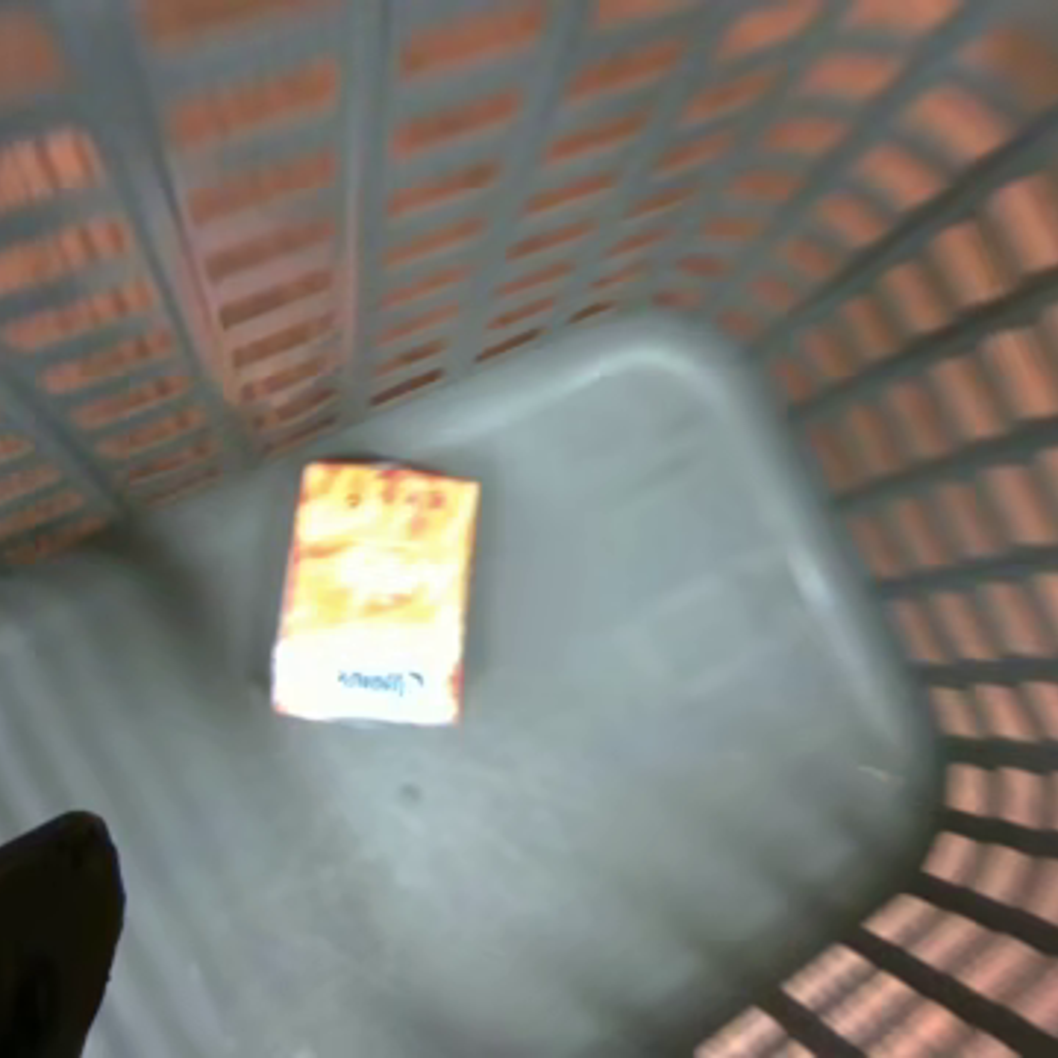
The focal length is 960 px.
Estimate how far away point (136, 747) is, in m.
0.280
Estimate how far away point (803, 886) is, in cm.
33.3
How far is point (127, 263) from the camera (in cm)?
14.7
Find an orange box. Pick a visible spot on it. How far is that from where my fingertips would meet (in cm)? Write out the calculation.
Where the fingertips would meet: pixel (594, 870), depth ≈ 9.5 cm
Orange box: pixel (374, 618), depth ≈ 28.2 cm
Ahead = object depth − fingertip depth = 28.2 − 9.5 = 18.7 cm
Right of the fingertips ≈ -6.7 cm
Down from the fingertips ≈ -0.8 cm
Straight-line distance = √(ahead² + right² + down²) = √(18.7² + (-6.7)² + (-0.8)²) = 19.9 cm
